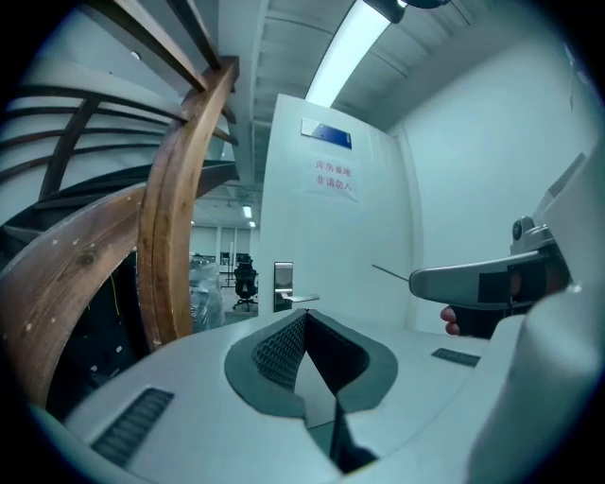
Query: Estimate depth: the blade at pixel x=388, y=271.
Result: ~67 cm
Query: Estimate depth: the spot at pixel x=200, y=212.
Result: ~327 cm
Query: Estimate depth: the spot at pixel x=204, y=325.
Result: ~81 cm
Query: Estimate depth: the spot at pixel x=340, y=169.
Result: ~62 cm
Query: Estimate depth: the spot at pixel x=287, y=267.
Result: ~52 cm
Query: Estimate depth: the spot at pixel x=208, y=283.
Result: ~92 cm
